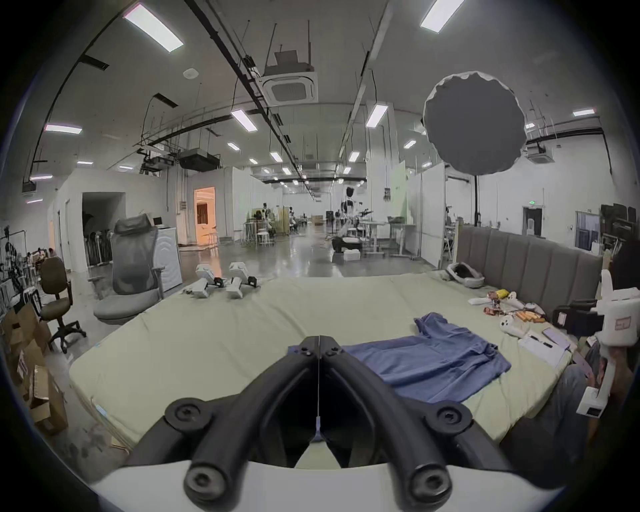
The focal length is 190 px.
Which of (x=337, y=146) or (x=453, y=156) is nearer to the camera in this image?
(x=453, y=156)

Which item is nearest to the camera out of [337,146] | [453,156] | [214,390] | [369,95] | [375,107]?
[214,390]

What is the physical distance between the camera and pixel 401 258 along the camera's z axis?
3.809 meters

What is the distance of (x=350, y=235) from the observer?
15.724 ft

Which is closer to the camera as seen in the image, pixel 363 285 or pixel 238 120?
pixel 363 285

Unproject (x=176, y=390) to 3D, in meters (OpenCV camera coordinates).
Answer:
(-0.370, 0.345, 0.311)

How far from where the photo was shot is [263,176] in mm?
7485

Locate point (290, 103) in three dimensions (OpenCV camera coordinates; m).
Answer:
(-0.597, -3.088, 2.964)

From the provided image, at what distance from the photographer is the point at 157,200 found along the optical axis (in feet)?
17.331

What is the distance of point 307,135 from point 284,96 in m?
4.913

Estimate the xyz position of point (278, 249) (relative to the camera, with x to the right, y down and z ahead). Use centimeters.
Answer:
(-115.0, -19.3, 513.2)

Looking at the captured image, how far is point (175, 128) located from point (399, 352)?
29.524 feet

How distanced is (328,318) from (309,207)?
23.328 ft

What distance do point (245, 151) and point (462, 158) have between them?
788.9 cm

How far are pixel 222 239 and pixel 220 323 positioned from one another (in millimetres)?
6869

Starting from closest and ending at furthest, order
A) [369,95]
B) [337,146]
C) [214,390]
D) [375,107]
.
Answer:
[214,390] < [375,107] < [369,95] < [337,146]

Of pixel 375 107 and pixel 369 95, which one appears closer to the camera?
pixel 375 107

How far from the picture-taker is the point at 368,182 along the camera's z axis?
19.687 feet

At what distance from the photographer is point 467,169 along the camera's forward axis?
1.079 meters

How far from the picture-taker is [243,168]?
716.2 cm

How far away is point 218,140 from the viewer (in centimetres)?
585.8

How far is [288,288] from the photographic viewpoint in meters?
1.067

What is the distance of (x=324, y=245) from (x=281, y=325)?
16.161ft
